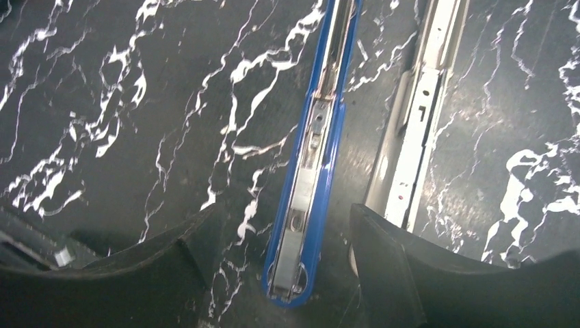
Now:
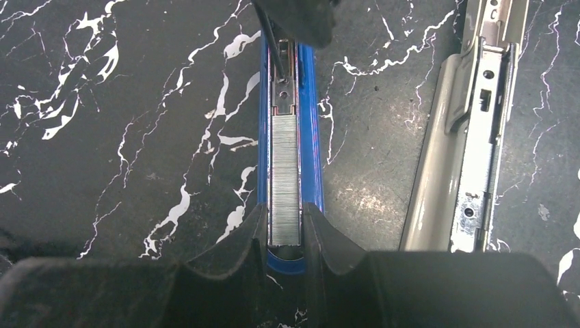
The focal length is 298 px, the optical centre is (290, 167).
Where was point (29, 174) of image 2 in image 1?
[90, 184]
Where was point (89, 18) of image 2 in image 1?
[117, 52]
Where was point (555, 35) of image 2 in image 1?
[495, 50]
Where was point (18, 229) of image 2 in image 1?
[90, 226]
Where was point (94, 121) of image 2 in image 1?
[134, 140]
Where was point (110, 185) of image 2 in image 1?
[153, 190]
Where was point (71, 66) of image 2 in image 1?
[109, 95]
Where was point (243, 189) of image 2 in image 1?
[254, 188]
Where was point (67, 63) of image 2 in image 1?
[105, 93]
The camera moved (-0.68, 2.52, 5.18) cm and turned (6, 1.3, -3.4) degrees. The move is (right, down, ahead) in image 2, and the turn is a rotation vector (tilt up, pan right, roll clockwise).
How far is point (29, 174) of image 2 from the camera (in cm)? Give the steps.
Same point in image 1: (90, 184)
Lens distortion: small
With the camera's turn undone = (90, 184) rotated by (-6, -1.3, 3.4) degrees = (76, 204)
Shift in x = 76 - 29 = 47 px
Pixels from centre = 76 - 290 = -214 px
Depth = (focal length × move right - pixels from centre × move ahead) / shift = (298 × (-0.68) - (-214) × 5.18) / 47 = (-202.64 - (-1108.52)) / 47 = 905.88 / 47 = 19.3 cm
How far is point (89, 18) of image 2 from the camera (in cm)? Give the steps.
Same point in image 1: (117, 52)
Lens distortion: small
With the camera's turn undone = (117, 52) rotated by (-6, -1.3, 3.4) degrees = (120, 75)
Shift in y = 75 - 18 = 57 px
Pixels from centre = 75 - 167 = -92 px
Depth = (focal length × move down - pixels from centre × move ahead) / shift = (298 × 2.52 - (-92) × 5.18) / 57 = (750.96 - (-476.56)) / 57 = 1227.52 / 57 = 21.5 cm
